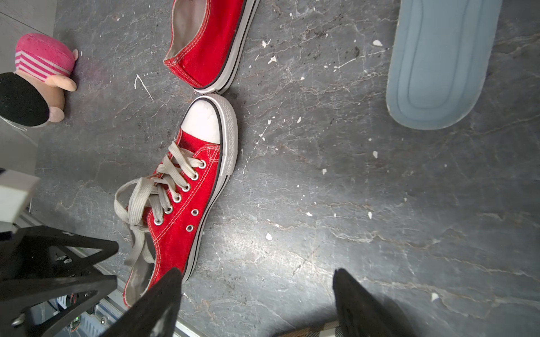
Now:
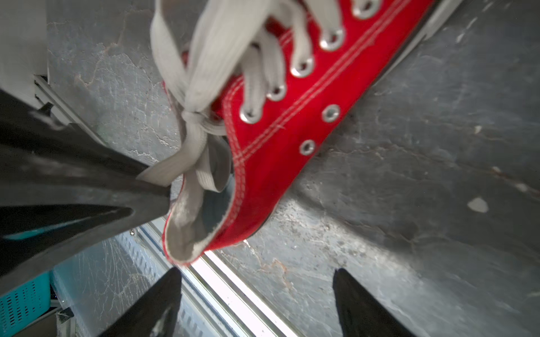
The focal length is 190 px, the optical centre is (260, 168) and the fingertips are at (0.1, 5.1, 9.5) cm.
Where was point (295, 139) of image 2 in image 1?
[182, 226]
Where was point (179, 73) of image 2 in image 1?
[125, 214]
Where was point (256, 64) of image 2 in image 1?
[157, 201]
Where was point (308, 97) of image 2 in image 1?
[182, 209]
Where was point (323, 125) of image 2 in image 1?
[193, 217]
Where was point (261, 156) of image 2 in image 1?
[166, 237]
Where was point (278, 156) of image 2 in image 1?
[175, 235]
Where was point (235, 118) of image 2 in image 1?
[152, 224]
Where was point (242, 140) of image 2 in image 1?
[156, 232]
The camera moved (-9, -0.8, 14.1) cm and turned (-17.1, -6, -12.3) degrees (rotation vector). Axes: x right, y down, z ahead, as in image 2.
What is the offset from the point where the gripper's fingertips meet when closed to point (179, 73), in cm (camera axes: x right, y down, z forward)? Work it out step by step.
In image 1: (125, 214)
Lens distortion: small, but non-square pixels can throw off triangulation
Depth by eye ~ 8.0 cm
Right of the camera ~ -3.4 cm
Down from the camera ~ -3.7 cm
From the fingertips = (right, down, depth) - fingertips = (-3.4, -3.7, 8.0) - (0.1, 5.1, 9.5) = (-3.5, -8.8, -1.5) cm
Between the fingers? no
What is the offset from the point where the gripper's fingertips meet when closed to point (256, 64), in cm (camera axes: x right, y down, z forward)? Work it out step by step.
In image 1: (157, 201)
Lens distortion: small
With the camera's turn undone = (157, 201) rotated by (17.1, 6, 12.3) degrees = (182, 124)
Disparity in x = 182 - 256 = -74 px
Pixels from centre = 182 - 260 = -78 px
Depth = (focal length * move right - pixels from centre * move ahead) / disparity = (190 * (-9) - (-78) * 14.1) / (-74) = (-1710 - (-1099.8)) / (-74) = -610.2 / (-74) = 8.2 cm
Right of the camera ~ -0.2 cm
Down from the camera ~ -4.2 cm
From the fingertips = (right, down, depth) - fingertips = (-0.2, -4.2, 8.2) - (0.1, 5.1, 9.5) = (-0.3, -9.3, -1.3) cm
Between the fingers? no
